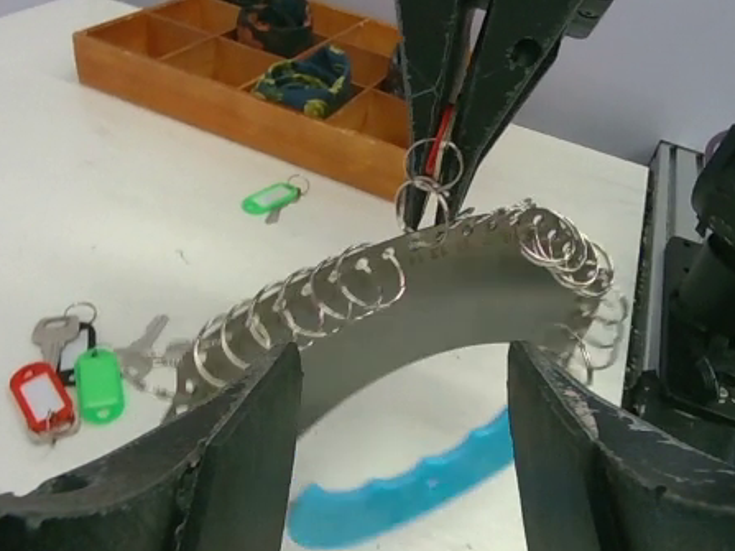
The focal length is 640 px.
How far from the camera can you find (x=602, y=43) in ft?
2.18

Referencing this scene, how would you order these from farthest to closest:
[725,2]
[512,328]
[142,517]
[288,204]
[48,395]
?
[725,2] → [288,204] → [48,395] → [512,328] → [142,517]

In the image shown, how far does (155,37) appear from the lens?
0.66 meters

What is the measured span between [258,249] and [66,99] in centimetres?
27.1

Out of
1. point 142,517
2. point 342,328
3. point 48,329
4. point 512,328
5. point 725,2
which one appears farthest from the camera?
point 725,2

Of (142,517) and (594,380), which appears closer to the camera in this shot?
(142,517)

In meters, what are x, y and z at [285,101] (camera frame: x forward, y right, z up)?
(0.539, -0.068, 0.145)

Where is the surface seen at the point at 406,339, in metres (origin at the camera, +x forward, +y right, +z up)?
(0.218, 0.014, -0.022)

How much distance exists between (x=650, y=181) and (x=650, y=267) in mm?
182

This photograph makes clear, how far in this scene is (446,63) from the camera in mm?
173

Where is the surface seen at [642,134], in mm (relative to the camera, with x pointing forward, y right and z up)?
(703, 310, 160)

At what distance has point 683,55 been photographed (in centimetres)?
64.1

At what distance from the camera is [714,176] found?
38.9cm

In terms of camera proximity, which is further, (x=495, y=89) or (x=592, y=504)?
(x=495, y=89)

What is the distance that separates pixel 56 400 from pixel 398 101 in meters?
0.38

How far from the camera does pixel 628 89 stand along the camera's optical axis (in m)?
0.68

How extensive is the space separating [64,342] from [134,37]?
39.1 cm

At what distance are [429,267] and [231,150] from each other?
1.299 ft

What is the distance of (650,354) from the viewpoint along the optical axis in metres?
0.43

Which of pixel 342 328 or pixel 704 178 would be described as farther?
pixel 704 178

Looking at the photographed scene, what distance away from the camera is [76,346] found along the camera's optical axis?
14.87 inches

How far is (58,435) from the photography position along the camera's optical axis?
33.4cm
